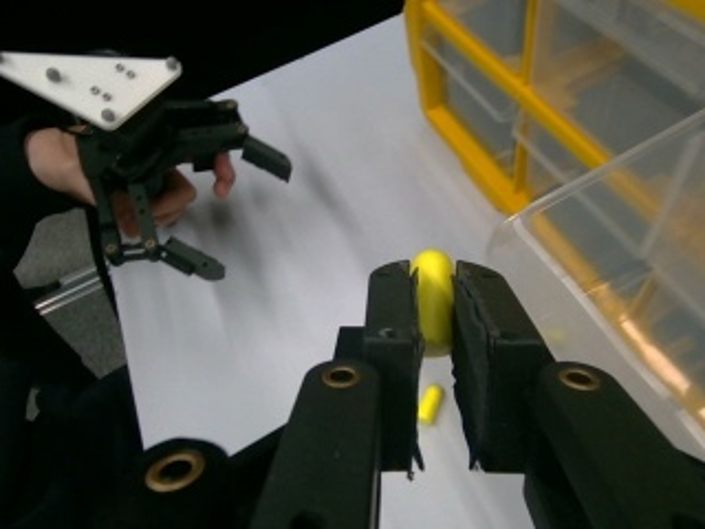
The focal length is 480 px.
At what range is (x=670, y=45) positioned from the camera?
0.525ft

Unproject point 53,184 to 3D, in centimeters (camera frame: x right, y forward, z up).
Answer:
(-21.1, 35.3, 5.7)

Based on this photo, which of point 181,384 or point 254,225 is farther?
point 254,225

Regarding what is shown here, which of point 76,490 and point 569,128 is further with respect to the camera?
point 76,490

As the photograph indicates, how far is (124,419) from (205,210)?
7.64 inches

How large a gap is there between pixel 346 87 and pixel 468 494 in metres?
0.398

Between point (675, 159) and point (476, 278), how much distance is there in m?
0.106

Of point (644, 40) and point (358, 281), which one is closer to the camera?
point (644, 40)

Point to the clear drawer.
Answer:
[690,254]

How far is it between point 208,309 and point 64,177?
13.6cm

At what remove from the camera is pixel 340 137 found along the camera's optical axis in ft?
1.517

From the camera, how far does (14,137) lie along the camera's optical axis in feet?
1.164

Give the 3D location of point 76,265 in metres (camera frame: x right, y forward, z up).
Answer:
(-0.791, 1.427, -0.003)

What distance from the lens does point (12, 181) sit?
361mm

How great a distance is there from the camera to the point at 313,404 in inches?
2.53

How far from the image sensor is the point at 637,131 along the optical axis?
0.675ft

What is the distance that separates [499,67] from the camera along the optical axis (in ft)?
0.933

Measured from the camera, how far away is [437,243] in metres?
0.372
